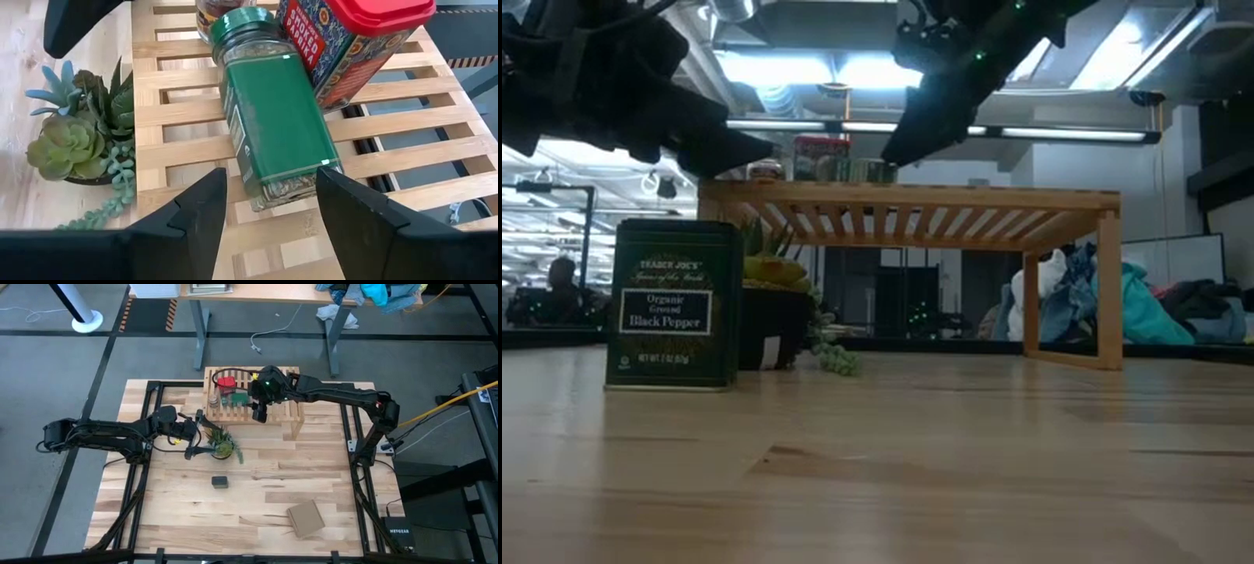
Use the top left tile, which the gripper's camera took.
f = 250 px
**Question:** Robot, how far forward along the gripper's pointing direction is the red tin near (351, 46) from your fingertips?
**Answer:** 0.7 inches

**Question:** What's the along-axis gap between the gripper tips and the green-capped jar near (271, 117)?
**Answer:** 0.7 inches

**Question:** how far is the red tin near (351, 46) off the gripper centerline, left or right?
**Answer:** 1.3 inches right

